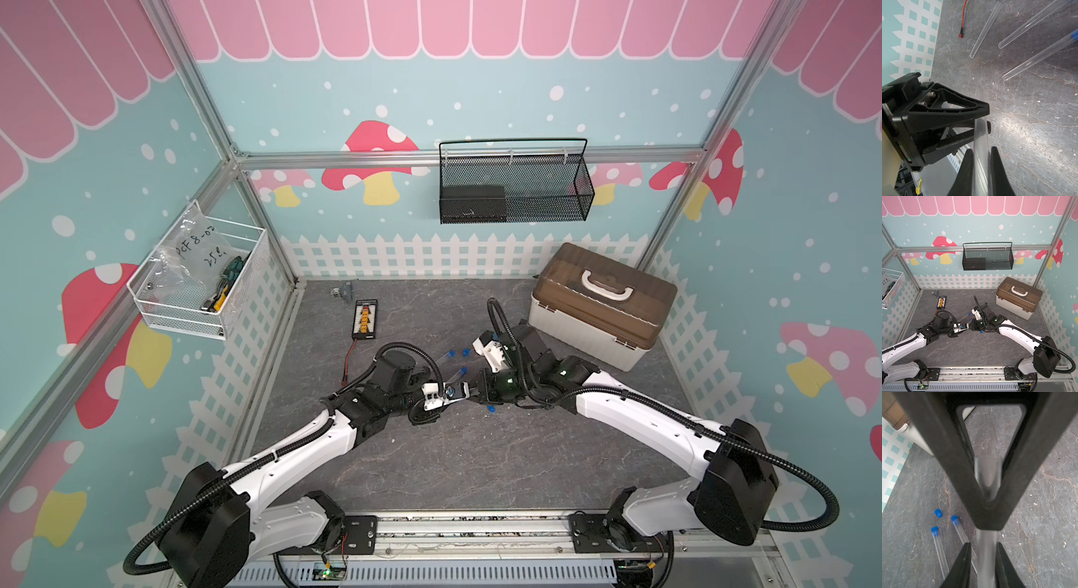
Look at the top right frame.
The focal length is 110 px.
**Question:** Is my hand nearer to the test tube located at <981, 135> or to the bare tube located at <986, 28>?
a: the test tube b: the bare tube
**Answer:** a

